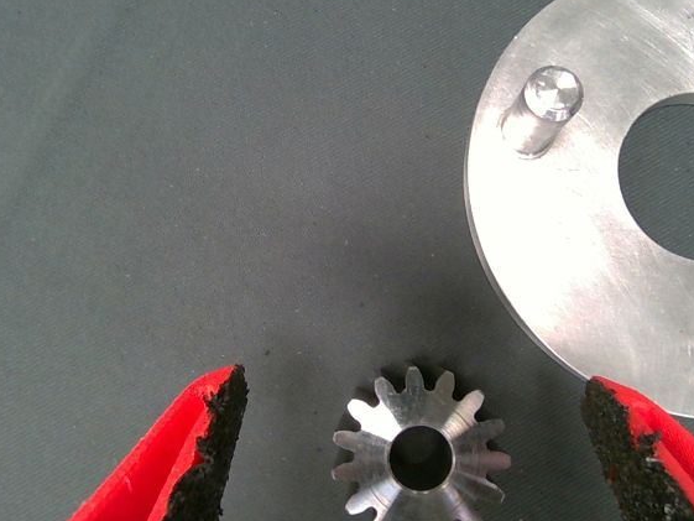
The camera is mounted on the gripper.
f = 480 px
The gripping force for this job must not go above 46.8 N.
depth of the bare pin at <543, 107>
11.5 cm
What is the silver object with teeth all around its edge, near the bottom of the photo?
It is a metal gear with a round hole in its middle.
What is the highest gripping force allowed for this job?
The highest gripping force allowed is 46.8 N.
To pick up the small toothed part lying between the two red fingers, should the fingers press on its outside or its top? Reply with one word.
Outside
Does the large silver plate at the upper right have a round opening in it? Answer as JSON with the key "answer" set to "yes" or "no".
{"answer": "yes"}
